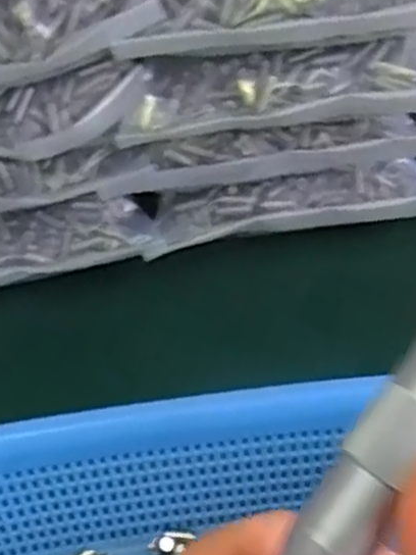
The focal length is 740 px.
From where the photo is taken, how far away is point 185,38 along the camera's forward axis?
383mm

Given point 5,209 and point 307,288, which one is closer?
point 5,209

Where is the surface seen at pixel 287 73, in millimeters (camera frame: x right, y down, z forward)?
(43, -112, 407)

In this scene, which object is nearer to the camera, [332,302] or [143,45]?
[143,45]

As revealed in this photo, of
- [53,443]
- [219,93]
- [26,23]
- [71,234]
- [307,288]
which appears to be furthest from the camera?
[307,288]

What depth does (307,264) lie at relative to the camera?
1.882 feet

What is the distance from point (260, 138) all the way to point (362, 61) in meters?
0.070

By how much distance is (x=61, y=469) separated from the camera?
0.987ft

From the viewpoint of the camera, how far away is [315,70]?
404 mm

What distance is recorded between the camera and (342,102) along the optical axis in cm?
40.0

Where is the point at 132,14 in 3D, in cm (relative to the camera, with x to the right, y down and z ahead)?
(-3.8, -13.1, 37.5)

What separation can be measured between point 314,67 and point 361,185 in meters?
0.086

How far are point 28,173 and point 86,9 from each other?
0.339ft

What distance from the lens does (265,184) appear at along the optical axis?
45.9 centimetres

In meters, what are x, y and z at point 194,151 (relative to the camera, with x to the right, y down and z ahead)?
(-0.008, -0.075, 0.443)

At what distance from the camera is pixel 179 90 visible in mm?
416

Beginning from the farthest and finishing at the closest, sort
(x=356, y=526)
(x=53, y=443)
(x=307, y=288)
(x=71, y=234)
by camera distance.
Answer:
(x=307, y=288), (x=71, y=234), (x=53, y=443), (x=356, y=526)

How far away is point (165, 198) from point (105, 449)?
0.695 feet

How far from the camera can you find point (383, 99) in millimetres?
398

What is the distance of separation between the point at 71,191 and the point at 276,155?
0.401 feet

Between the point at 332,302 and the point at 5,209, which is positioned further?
the point at 332,302

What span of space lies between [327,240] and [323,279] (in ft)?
0.103

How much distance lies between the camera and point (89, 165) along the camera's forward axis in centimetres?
44.9
